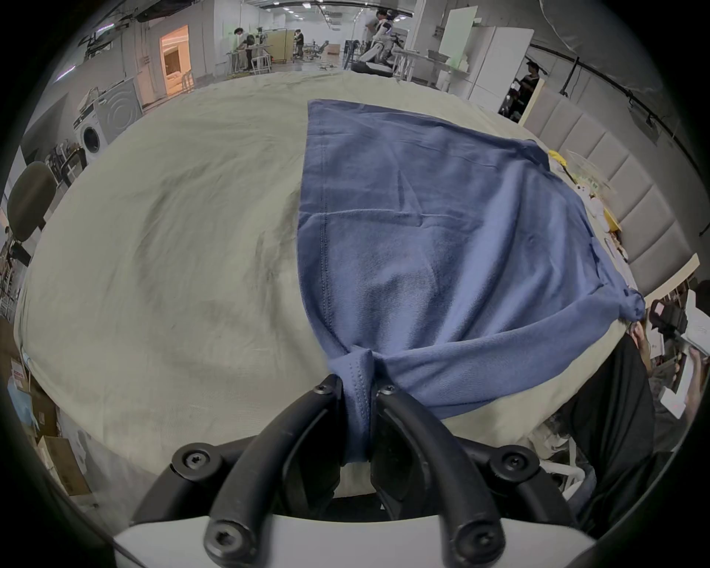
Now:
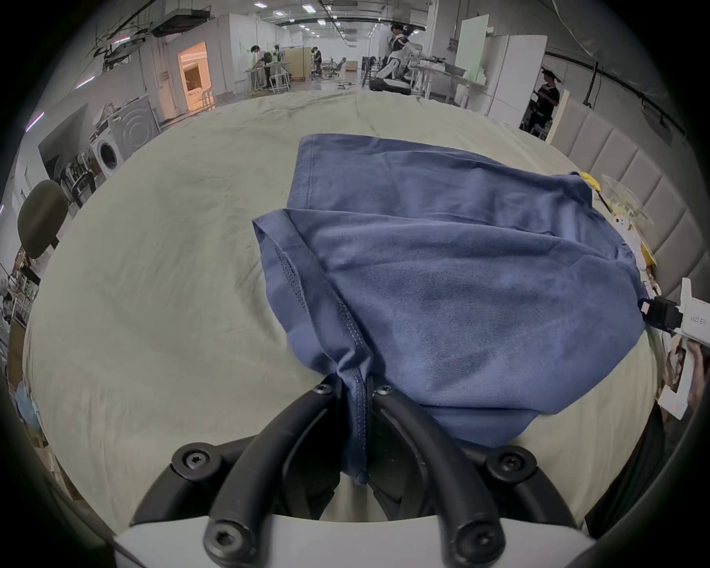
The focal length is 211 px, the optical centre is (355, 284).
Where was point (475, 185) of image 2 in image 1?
[435, 134]
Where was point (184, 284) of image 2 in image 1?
[238, 169]
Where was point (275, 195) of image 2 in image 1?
[298, 129]
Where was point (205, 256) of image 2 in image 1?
[253, 155]
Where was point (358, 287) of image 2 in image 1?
[358, 170]
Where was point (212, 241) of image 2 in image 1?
[256, 149]
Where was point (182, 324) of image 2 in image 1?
[239, 186]
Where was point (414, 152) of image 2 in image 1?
[391, 113]
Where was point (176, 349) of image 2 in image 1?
[234, 198]
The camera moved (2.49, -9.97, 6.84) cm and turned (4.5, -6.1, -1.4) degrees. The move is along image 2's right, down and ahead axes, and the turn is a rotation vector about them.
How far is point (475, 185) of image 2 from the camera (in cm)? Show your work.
Match in image 1: (435, 134)
Lens distortion: too large to triangulate
Depth: about 18.7 cm
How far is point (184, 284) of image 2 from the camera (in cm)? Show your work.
Match in image 1: (238, 169)
Lens distortion: too large to triangulate
Depth: about 11.3 cm
